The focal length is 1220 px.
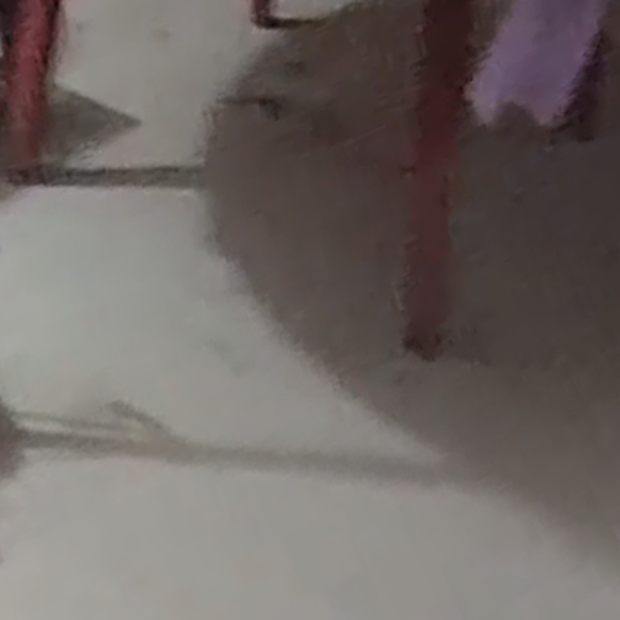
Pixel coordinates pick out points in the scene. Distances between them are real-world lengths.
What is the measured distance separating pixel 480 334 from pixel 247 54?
65.4 cm

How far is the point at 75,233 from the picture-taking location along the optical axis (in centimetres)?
165.8

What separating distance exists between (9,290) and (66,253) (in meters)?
0.101

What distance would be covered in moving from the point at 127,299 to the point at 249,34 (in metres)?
0.576

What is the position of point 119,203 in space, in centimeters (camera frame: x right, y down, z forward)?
(-25.7, -14.4, 165.2)

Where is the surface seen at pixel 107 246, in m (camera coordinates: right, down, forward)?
(-0.273, -0.087, 1.653)

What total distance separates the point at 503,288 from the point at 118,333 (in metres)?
0.519

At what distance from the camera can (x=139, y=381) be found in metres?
1.662

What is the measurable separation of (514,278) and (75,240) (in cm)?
59.0

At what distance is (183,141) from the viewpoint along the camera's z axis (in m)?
1.903

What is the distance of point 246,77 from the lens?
206.7 cm

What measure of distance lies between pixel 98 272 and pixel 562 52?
2.637 ft

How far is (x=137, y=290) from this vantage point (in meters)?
1.654

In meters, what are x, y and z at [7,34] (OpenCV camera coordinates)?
(-0.393, -0.358, 1.579)

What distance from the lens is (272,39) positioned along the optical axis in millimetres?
2022

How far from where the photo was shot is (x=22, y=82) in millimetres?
1603

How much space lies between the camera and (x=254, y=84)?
207.5cm

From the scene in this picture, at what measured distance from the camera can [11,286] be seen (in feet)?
5.564
